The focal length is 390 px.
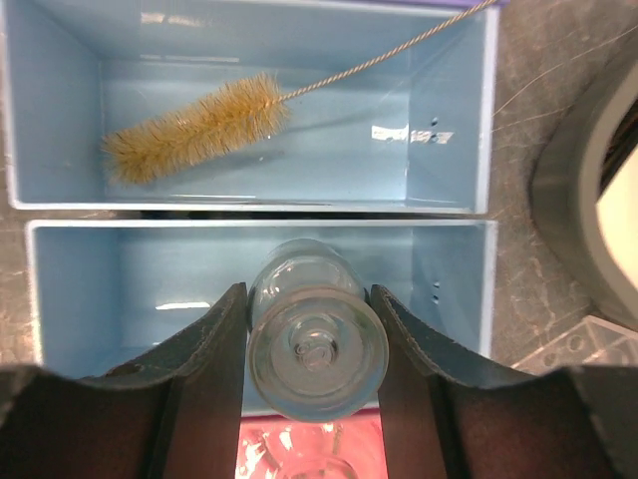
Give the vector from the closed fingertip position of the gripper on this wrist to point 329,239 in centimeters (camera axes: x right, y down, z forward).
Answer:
(0.9, -2.1, 6.5)

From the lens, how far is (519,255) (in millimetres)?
232

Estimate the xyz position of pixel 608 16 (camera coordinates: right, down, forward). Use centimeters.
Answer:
(16.8, -12.9, 22.3)

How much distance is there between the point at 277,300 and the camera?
0.107 meters

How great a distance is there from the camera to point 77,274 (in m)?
0.156

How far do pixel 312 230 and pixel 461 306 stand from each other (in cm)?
8.6

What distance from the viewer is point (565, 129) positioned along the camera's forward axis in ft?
0.651

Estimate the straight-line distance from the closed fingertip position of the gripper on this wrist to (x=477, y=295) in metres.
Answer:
0.065

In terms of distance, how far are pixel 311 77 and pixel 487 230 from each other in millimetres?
116

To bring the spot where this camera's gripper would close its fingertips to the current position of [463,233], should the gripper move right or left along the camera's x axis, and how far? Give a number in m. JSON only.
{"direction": "right", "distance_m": 0.063}

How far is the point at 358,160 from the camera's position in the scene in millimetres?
210

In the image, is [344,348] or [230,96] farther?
[230,96]

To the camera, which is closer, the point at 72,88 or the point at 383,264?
the point at 72,88

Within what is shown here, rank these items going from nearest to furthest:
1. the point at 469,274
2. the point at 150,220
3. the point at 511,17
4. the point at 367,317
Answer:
the point at 367,317 < the point at 150,220 < the point at 469,274 < the point at 511,17

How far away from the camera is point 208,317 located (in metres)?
0.110

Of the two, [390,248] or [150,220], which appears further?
[390,248]

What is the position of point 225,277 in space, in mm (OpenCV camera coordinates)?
(-49, 20, 208)

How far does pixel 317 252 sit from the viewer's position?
13.8 cm

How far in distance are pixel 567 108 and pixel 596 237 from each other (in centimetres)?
10.0

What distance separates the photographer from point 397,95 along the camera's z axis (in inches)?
8.22

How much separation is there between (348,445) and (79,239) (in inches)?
5.72

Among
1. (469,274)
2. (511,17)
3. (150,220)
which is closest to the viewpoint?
(150,220)

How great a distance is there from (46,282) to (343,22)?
0.469 ft

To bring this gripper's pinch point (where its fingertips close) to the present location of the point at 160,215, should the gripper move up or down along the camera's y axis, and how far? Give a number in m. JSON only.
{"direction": "up", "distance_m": 0.030}

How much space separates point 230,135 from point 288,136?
0.144ft

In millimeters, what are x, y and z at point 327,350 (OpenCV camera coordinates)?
(3, 30, 107)

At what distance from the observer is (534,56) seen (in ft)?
0.722
